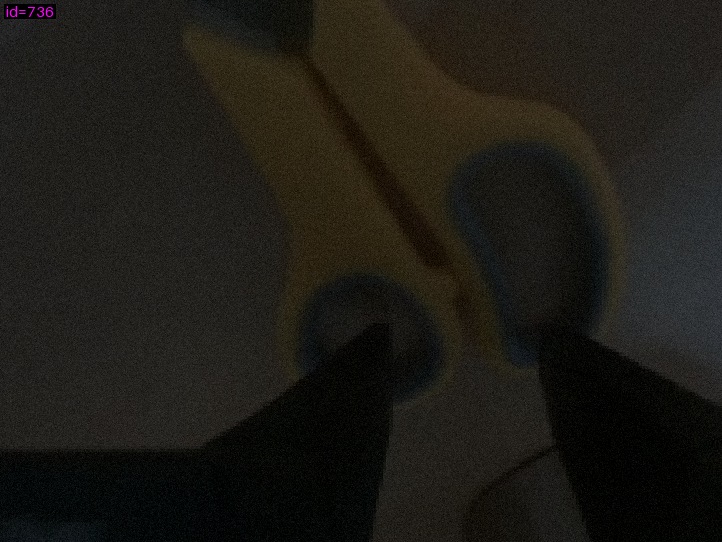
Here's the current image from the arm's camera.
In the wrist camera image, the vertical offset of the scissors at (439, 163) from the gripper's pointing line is 1.7 inches up.
